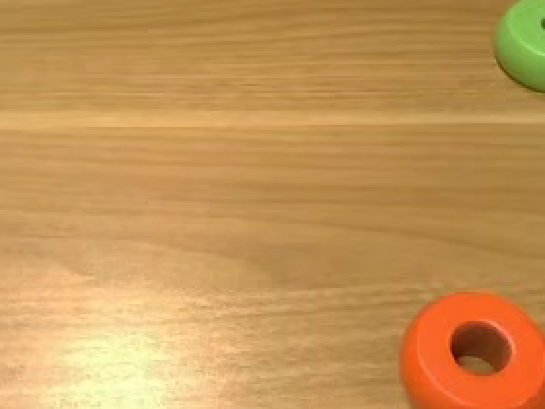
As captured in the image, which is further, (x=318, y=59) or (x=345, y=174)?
(x=318, y=59)

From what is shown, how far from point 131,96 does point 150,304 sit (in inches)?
4.22

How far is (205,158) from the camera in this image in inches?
11.76

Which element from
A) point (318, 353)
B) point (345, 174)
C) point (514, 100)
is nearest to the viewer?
point (318, 353)

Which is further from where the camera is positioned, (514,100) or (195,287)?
(514,100)

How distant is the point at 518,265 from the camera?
260 mm

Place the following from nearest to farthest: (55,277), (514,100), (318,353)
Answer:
(318,353) → (55,277) → (514,100)

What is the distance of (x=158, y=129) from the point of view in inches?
12.19

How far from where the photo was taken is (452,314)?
0.226m

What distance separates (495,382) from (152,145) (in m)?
0.159

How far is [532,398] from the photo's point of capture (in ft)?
0.683

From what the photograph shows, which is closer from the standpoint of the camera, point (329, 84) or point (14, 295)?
point (14, 295)

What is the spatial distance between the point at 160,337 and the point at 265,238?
0.051 m

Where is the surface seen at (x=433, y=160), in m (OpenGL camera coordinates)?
(0.062, 0.017, -0.294)

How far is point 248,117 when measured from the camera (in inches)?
12.30

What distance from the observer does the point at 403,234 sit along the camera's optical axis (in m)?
0.270

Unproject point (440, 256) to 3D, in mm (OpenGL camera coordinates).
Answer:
(58, -17, -264)

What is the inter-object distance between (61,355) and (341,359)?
8.7 cm

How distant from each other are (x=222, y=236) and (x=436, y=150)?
0.091 m

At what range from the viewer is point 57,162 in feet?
0.983

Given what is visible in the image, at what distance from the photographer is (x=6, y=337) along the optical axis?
0.248 metres

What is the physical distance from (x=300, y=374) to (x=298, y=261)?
4.2 cm

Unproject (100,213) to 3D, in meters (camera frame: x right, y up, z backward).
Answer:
(-0.063, -0.003, -0.281)
